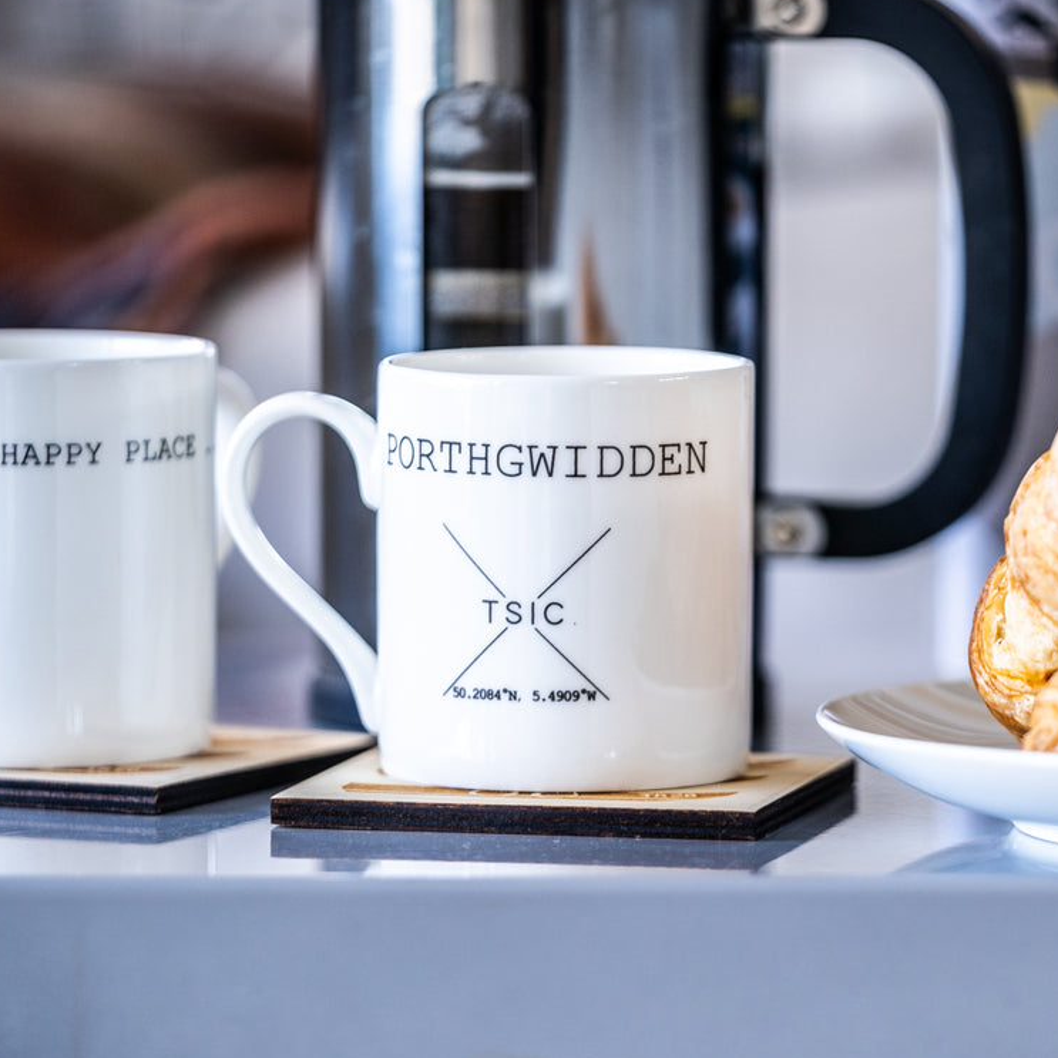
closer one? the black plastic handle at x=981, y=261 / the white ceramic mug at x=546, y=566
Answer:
The white ceramic mug
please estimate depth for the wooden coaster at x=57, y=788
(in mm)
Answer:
Approximately 751 mm
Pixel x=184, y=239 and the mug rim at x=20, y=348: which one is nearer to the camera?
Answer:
The mug rim at x=20, y=348
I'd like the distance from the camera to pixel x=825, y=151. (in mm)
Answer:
Approximately 1115 mm
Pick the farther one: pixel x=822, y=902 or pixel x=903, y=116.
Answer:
Pixel x=903, y=116
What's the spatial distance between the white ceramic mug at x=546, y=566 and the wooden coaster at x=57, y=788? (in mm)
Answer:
Approximately 116 mm
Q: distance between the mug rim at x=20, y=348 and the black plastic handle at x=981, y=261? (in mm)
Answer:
Approximately 233 mm
